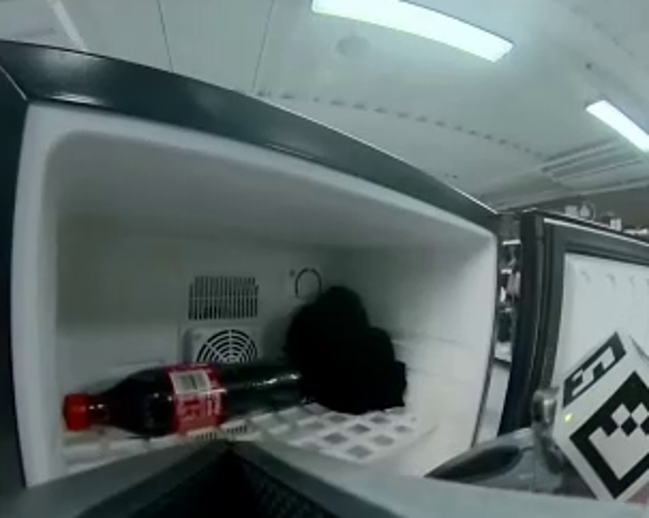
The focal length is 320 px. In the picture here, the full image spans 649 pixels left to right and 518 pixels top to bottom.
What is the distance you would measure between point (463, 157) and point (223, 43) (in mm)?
3285

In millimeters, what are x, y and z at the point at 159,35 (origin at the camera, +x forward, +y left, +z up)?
(1888, 1078, 1676)

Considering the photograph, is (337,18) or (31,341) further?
(337,18)

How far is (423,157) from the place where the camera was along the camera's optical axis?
14.180 feet

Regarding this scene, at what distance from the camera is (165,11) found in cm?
167.9

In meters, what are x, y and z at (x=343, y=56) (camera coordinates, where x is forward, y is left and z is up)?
(1.861, -0.172, 1.223)

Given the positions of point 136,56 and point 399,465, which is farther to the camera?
point 136,56

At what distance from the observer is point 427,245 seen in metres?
0.364

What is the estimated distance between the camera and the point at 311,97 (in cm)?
295.7

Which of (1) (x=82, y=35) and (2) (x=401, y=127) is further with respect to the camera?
(2) (x=401, y=127)

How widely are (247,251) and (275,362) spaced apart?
0.425ft

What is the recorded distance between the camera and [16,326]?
6.4 cm

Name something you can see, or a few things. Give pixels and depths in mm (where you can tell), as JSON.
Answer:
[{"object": "cola bottle", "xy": [176, 399], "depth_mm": 223}, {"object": "vent grille", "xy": [223, 298], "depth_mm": 341}, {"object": "marker cube", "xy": [615, 422]}, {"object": "open door", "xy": [596, 298]}]

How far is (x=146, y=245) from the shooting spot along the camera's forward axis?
0.276 meters

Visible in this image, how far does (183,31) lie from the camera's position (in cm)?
190.1

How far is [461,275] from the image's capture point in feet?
1.138

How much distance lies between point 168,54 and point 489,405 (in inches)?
112.88

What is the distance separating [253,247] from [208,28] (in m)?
2.344
